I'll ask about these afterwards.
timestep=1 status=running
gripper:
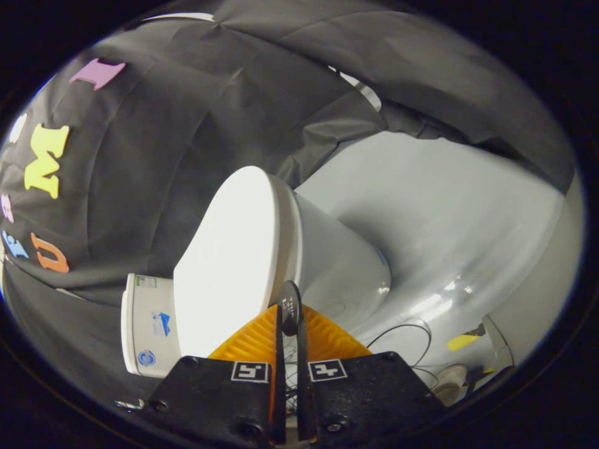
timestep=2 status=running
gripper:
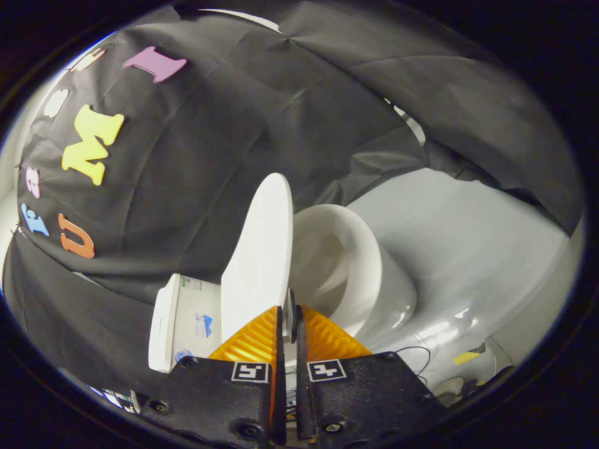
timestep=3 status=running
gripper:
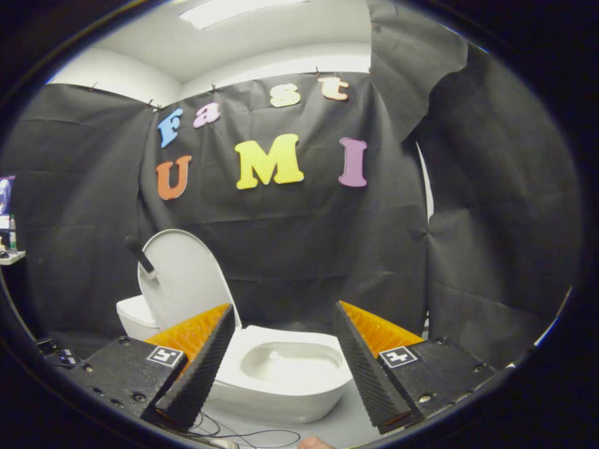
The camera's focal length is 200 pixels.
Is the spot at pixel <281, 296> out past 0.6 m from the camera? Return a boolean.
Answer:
true
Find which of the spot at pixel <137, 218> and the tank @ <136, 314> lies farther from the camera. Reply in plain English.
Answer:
Of the spot at pixel <137, 218> and the tank @ <136, 314>, the more remote from the camera is the spot at pixel <137, 218>.
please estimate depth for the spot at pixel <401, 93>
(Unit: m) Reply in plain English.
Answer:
The distance between the lens and the spot at pixel <401, 93> is 0.748 m.
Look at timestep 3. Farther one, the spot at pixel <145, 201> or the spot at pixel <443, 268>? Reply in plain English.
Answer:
Given the spot at pixel <145, 201> and the spot at pixel <443, 268>, the farther one from the lens is the spot at pixel <145, 201>.
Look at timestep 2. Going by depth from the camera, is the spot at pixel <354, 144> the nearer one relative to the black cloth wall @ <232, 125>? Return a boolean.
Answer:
false
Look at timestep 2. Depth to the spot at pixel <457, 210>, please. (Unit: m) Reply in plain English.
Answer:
The spot at pixel <457, 210> lies at roughly 0.526 m from the camera.
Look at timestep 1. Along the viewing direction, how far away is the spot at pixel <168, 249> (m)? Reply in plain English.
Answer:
Judging by eye, the spot at pixel <168, 249> is 0.973 m from the camera.
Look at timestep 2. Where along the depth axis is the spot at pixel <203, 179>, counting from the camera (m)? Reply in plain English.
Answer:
The distance from the camera to the spot at pixel <203, 179> comes out to 0.819 m.
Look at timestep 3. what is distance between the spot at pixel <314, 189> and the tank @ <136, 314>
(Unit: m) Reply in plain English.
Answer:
The distance of the spot at pixel <314, 189> from the tank @ <136, 314> is about 1.010 m.
